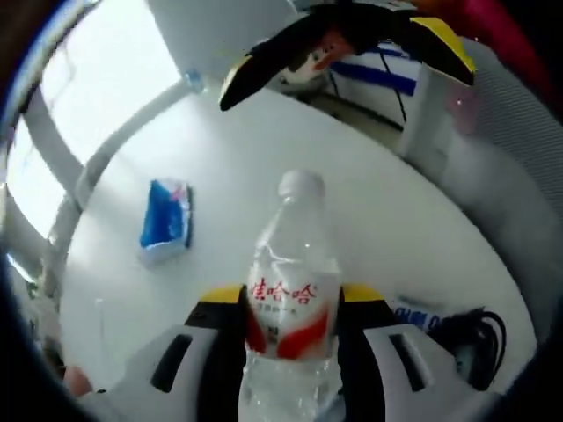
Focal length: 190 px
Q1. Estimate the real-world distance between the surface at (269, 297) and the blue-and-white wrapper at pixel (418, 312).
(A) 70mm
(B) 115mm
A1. (B)

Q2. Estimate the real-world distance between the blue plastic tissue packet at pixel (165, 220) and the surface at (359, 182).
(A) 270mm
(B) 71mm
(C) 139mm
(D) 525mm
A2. (A)

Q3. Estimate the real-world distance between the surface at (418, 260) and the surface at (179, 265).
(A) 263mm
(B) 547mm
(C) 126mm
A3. (A)

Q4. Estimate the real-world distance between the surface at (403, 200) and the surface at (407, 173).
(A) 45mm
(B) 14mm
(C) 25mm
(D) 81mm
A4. (A)

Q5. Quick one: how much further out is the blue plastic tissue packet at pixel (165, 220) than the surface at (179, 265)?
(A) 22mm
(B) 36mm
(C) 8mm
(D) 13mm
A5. (B)

